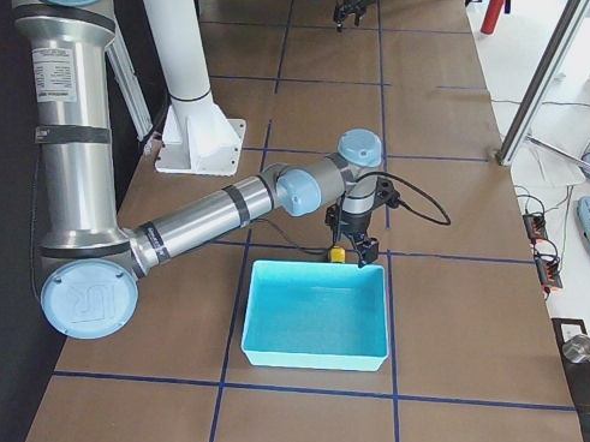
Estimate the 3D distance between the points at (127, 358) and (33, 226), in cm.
38.9
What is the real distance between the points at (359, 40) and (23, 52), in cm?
133.9
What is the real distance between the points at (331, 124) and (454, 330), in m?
0.844
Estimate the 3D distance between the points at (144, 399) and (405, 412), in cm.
58.7
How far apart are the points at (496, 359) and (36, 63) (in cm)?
105.6
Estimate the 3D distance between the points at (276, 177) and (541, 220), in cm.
94.3
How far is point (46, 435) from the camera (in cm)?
95.9
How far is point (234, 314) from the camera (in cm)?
112.5
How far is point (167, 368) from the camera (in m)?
1.047
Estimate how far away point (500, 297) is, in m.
1.157
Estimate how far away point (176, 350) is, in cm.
107.2
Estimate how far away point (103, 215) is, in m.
0.604
